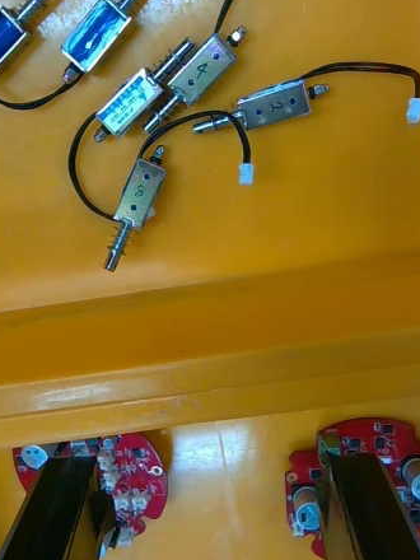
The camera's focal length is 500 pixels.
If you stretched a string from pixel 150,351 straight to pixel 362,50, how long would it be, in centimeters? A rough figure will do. My estimate is 16 cm.
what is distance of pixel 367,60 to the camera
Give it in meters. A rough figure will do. Maybe 0.21 m.
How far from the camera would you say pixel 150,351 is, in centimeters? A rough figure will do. Roughly 21 cm from the viewpoint.
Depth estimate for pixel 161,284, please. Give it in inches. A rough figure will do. About 10 in from the camera.
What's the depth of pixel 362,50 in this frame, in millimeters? I'd say 211 mm.
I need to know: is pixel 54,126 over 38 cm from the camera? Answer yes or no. No
